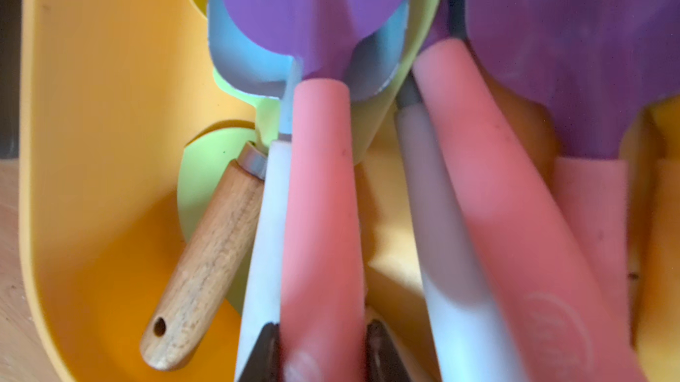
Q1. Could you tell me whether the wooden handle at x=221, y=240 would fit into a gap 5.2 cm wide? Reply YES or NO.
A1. YES

